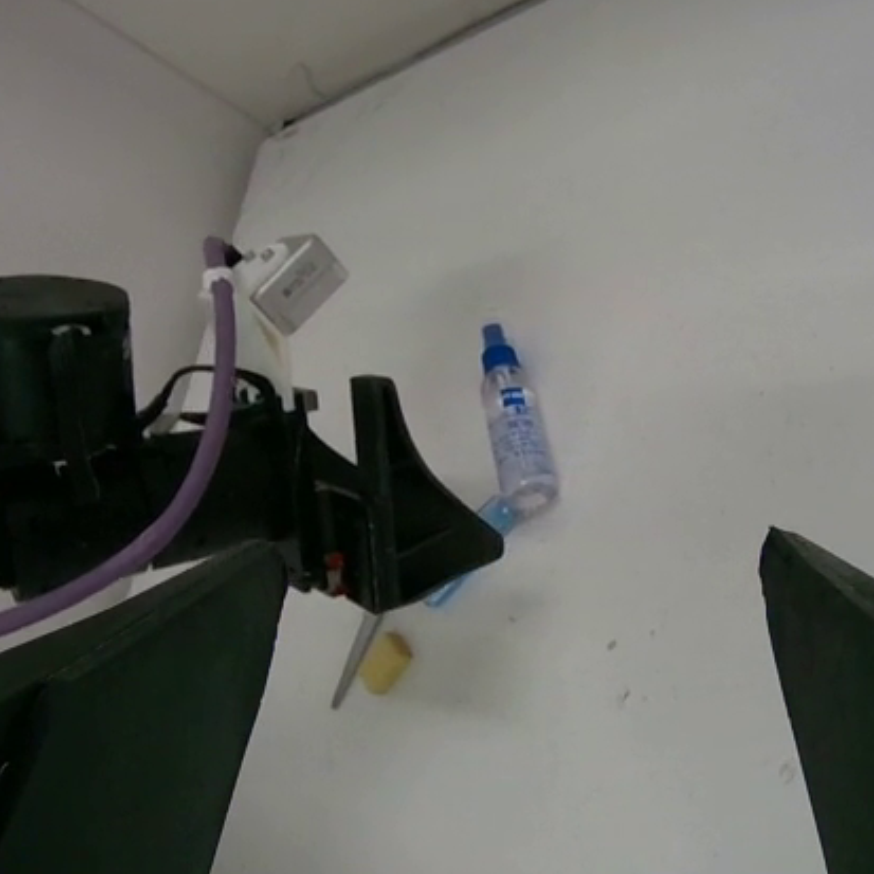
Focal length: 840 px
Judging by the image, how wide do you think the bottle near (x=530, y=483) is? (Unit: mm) ~31 millimeters
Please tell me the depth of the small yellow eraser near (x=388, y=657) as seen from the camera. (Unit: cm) ~51.0 centimeters
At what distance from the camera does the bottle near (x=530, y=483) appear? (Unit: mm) ~469 millimeters
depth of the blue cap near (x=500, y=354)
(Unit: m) ~0.520 meters
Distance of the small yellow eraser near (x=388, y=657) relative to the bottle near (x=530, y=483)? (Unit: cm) ~14.5 centimeters
